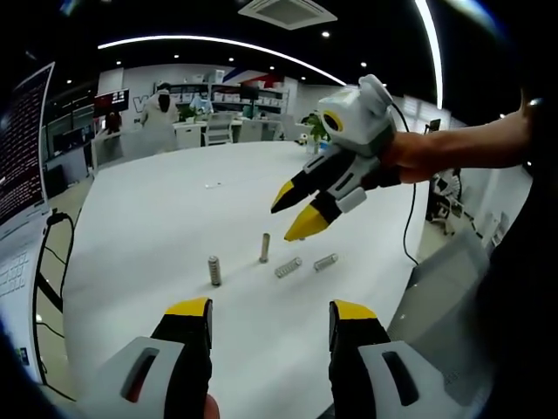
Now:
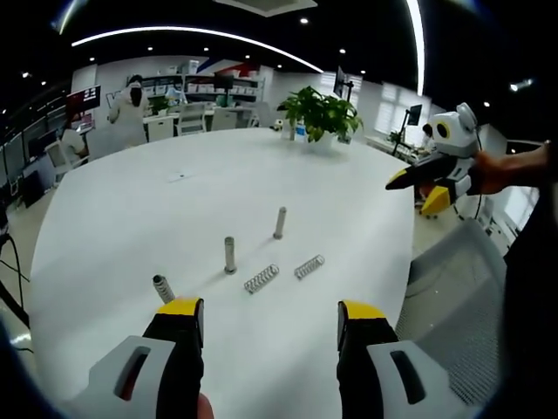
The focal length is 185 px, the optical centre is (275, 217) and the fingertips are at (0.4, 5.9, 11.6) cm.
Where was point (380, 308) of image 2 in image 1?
[372, 308]
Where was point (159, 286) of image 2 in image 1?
[213, 264]
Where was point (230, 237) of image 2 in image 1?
[267, 234]
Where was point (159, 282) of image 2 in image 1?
[214, 261]
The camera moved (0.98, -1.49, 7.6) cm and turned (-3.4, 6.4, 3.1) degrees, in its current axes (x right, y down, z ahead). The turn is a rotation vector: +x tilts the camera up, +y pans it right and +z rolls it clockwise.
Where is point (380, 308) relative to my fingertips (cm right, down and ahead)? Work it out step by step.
Match in image 1: (372, 308)
Lens distortion: too large to triangulate
Depth: about 21.4 cm
Right of the camera: about 15.4 cm
Down from the camera: about 13.3 cm
Offset = (right, down, depth) - fingertips = (15.4, 13.3, 21.4) - (0.4, 5.9, 11.6) = (15.0, 7.4, 9.8) cm
Would the fingertips close on that exact spot? no
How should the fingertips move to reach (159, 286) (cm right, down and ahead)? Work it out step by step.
Match in image 1: (213, 264)
Lens distortion: too large to triangulate
Depth: about 15.0 cm
Right of the camera: about -11.7 cm
Down from the camera: about 6.9 cm
Offset = (right, down, depth) - fingertips = (-11.7, 6.9, 15.0) - (0.4, 5.9, 11.6) = (-12.1, 1.0, 3.4) cm
Would the fingertips close on that exact spot? no
